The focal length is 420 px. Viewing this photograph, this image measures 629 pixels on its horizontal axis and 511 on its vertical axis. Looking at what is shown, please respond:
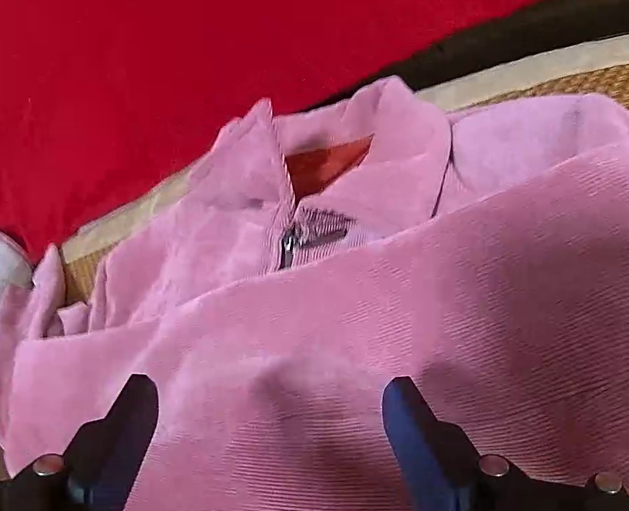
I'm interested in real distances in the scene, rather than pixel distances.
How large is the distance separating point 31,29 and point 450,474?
609 millimetres

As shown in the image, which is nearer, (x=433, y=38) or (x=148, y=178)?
(x=433, y=38)

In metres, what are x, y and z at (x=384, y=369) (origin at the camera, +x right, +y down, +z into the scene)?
(0.026, 0.041, 0.148)

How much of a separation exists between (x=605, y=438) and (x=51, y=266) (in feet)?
1.86

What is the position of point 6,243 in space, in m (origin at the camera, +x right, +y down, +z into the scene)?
(-0.494, -0.022, 0.544)

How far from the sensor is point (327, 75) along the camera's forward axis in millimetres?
302

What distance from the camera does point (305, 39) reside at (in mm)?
289

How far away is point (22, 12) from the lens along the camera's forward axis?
387 millimetres

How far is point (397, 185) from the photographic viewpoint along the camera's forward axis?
0.689 ft

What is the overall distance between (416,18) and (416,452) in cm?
28.3

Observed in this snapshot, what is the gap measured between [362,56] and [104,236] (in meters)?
0.33

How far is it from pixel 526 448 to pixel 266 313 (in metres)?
0.12

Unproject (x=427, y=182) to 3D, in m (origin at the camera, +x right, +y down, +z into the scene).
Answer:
(0.057, -0.036, 0.204)

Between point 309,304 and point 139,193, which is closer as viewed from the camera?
point 309,304

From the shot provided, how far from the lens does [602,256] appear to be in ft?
0.39

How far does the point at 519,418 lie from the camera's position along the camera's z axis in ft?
0.37

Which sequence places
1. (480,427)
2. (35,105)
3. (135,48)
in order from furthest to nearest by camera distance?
(35,105), (135,48), (480,427)

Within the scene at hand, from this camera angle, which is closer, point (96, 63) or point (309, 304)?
point (309, 304)

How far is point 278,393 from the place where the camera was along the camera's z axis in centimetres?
15.6

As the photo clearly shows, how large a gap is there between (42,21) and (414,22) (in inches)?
17.45

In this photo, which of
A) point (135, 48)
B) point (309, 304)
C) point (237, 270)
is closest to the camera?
point (309, 304)

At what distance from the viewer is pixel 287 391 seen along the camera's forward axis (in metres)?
0.15

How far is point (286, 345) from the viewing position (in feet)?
0.56
